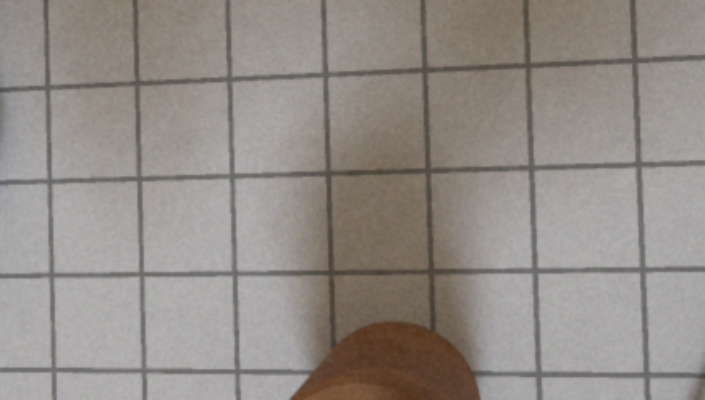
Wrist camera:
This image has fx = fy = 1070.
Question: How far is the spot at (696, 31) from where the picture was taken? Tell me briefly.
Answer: Looks like 18.9 centimetres.

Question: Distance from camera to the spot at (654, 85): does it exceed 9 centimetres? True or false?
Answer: True

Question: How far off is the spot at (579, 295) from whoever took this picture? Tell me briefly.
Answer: Estimated at 19.3 centimetres.

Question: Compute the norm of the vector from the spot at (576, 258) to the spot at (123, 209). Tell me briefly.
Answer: Around 8.4 centimetres.

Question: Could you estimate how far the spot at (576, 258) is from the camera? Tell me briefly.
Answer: The camera is 19.3 centimetres from the spot at (576, 258).

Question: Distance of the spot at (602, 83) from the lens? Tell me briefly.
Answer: It's roughly 19.1 centimetres from the lens.

